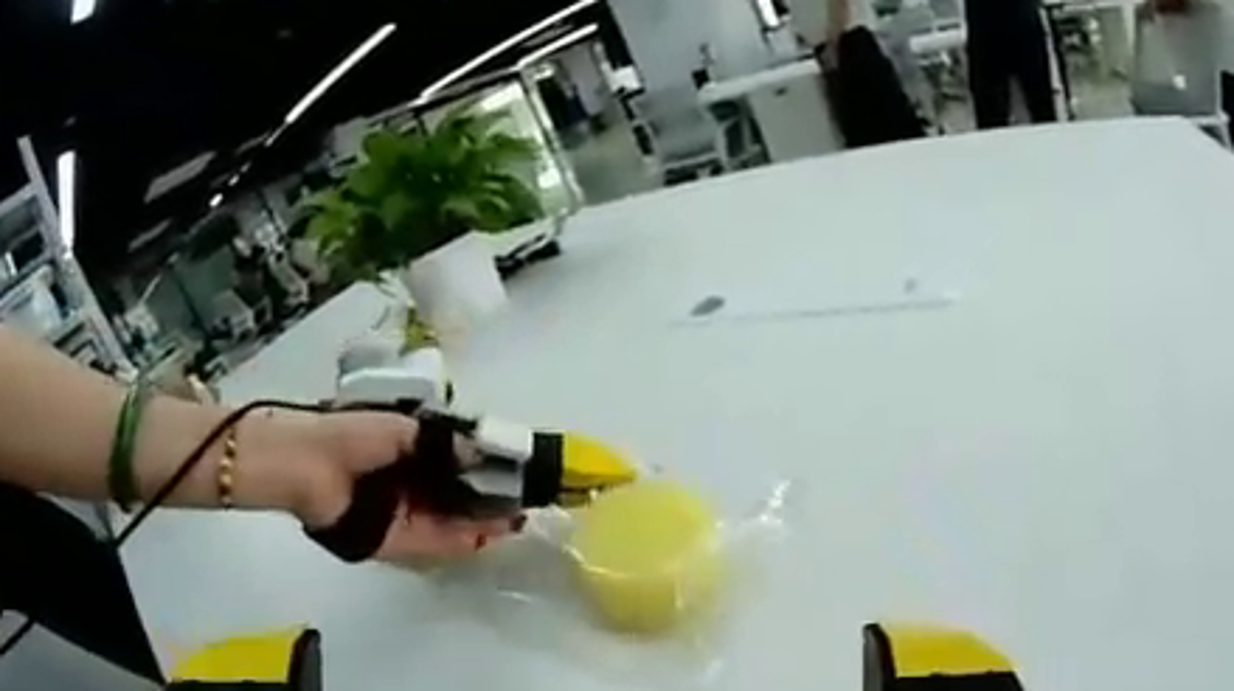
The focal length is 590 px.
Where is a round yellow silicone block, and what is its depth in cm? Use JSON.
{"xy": [647, 537], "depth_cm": 29.5}
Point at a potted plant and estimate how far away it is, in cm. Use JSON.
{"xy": [408, 214], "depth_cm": 75.9}
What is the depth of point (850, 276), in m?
0.537
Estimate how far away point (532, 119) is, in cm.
544.5
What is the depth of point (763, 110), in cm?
299.0
